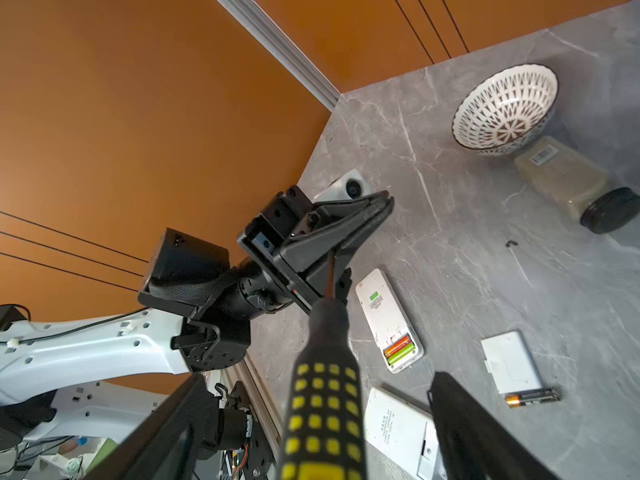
Query: Guess how far the white cover seen at (510, 361) is from the lens. Answer in millimeters.
Result: Around 281 mm.
Query: Distance of the light green battery seen at (402, 354) relative to the patterned bowl seen at (479, 120)? Answer in millimeters.
Result: ~327 mm
Query: Which is closer: the patterned bowl seen at (479, 120), the screwdriver seen at (325, 395)?
Result: Closer: the screwdriver
